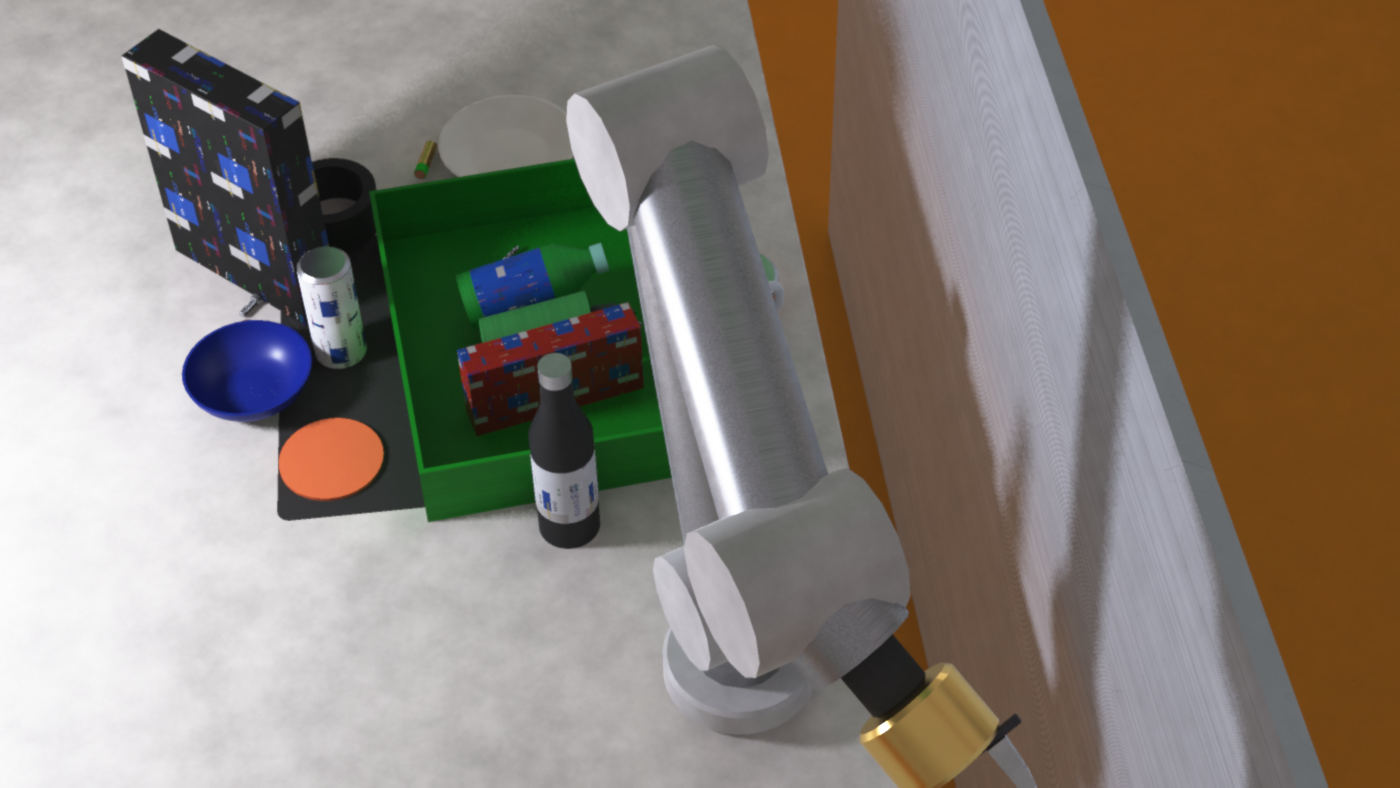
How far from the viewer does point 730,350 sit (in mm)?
1482

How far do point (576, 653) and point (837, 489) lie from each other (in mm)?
609

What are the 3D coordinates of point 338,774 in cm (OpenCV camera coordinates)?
(-32.1, 33.8, 189.6)

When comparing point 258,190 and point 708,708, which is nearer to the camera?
point 708,708

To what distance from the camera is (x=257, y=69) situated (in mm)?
2535

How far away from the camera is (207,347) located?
7.213 ft

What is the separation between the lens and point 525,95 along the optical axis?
2.461 metres

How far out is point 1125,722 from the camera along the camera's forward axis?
1757mm

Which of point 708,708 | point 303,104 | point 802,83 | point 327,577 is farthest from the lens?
point 802,83

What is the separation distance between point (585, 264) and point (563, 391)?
320mm

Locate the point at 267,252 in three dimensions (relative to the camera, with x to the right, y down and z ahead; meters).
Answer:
(-0.447, -0.146, 2.205)

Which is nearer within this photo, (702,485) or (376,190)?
(702,485)

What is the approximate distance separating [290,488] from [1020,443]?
28.21 inches

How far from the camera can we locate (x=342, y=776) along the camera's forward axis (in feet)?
6.217

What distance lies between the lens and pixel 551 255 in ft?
7.199

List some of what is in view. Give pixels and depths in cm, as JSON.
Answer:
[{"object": "box", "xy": [228, 168], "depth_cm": 214.1}]

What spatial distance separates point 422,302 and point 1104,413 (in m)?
0.837

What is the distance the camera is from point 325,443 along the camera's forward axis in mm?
2145
